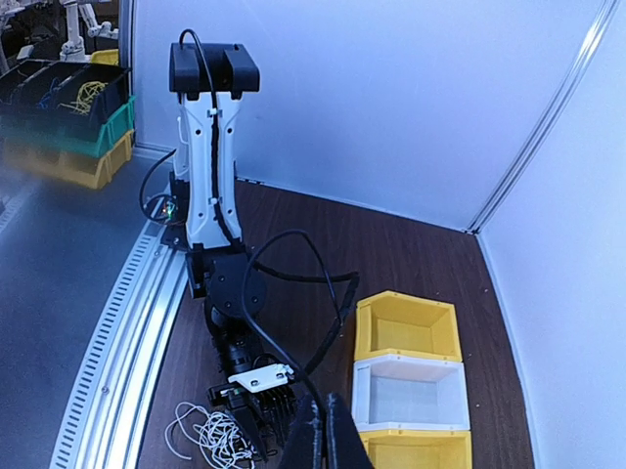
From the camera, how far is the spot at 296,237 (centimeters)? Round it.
About 71 centimeters

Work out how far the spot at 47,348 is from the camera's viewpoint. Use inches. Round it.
About 15 inches

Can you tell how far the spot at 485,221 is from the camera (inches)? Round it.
About 35 inches

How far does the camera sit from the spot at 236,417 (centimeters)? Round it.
About 30 centimeters

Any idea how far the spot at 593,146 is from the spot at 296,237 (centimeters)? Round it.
About 69 centimeters

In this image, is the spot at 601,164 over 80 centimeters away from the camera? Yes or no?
No

